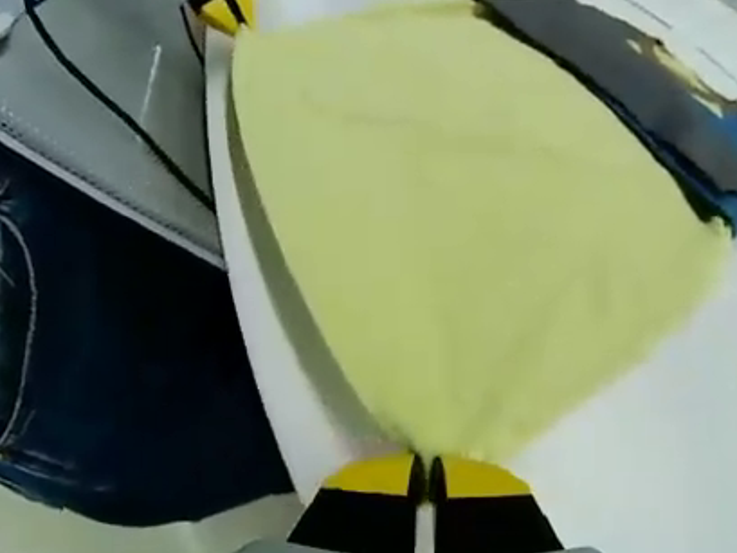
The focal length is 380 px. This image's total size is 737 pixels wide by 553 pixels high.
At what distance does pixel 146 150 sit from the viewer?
0.620 feet

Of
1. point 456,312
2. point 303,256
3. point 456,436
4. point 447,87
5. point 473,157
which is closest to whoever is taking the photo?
point 456,436

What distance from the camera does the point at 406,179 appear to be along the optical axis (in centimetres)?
19.4

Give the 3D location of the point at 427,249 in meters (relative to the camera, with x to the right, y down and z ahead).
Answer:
(0.027, -0.012, 0.173)

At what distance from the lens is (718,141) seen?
0.186m

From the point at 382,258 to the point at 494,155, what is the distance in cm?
9.4

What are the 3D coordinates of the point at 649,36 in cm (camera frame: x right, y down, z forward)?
(29.9, -27.1, 27.4)

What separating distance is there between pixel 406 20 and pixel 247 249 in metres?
0.259

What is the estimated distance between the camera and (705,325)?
0.138 meters

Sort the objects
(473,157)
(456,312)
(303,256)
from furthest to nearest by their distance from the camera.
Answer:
(473,157), (303,256), (456,312)

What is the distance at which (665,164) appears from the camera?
0.189 m

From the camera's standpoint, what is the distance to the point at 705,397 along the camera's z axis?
0.122m

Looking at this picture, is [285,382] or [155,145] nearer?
[285,382]

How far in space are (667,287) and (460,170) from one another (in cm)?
12.8

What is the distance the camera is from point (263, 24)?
0.337 m

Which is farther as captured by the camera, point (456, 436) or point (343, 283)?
point (343, 283)

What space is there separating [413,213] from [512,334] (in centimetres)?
7.5

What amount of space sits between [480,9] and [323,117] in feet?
0.728

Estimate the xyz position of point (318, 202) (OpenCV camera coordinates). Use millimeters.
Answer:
(-26, -38, 193)

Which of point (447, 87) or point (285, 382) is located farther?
point (447, 87)

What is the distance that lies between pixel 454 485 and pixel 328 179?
161 mm

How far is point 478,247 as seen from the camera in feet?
0.567

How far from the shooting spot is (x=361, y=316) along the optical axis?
160mm
